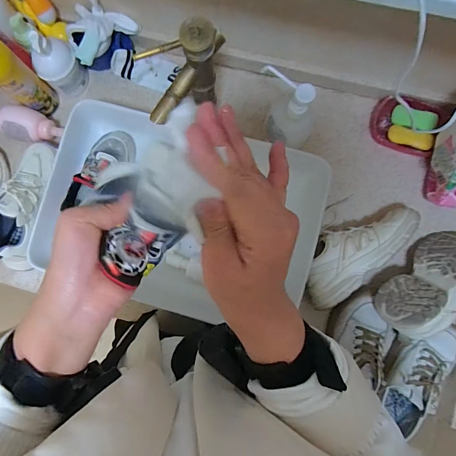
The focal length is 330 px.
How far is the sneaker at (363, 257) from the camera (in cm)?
61.6
